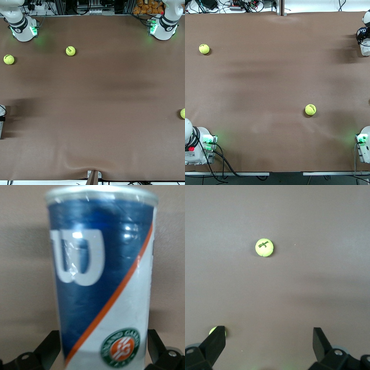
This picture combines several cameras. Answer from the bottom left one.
Distance from the fingertips to the can located at (105, 281): 3.7 inches.
